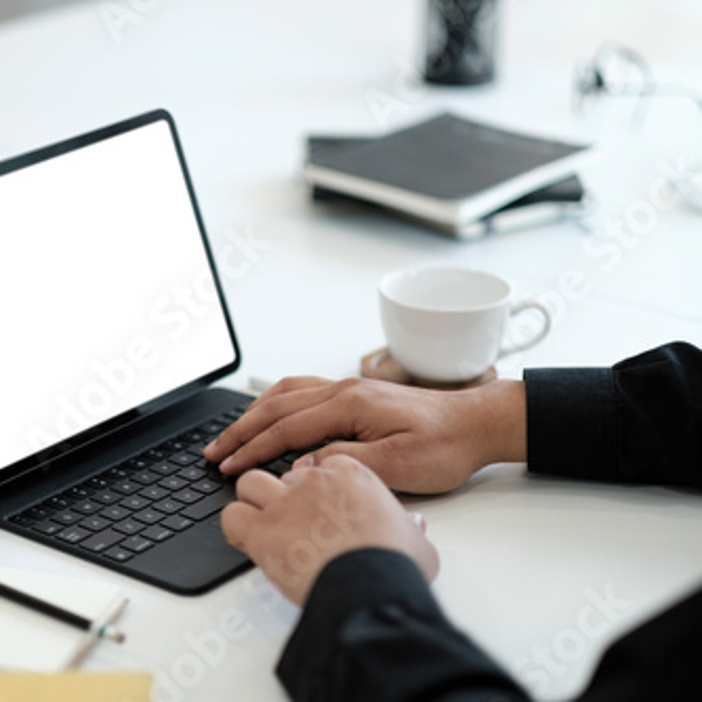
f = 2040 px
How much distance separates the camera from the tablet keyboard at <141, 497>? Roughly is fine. Approx. 1138 mm.
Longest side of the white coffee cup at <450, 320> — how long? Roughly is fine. Approx. 101 mm.
